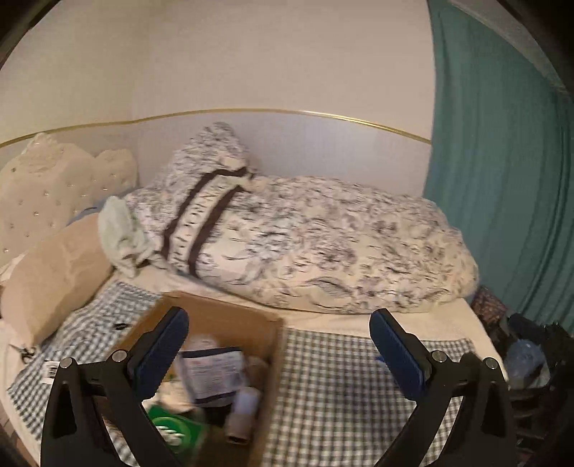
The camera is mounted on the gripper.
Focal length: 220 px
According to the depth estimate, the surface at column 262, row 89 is 101.8 centimeters from the camera.
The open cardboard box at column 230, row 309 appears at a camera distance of 35.5 centimeters.
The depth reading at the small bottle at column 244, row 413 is 24.7 centimeters.
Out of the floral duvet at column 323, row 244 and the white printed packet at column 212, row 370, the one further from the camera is the floral duvet.
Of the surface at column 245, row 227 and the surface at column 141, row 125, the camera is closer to the surface at column 245, row 227.
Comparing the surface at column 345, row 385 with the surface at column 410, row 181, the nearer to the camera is the surface at column 345, row 385.
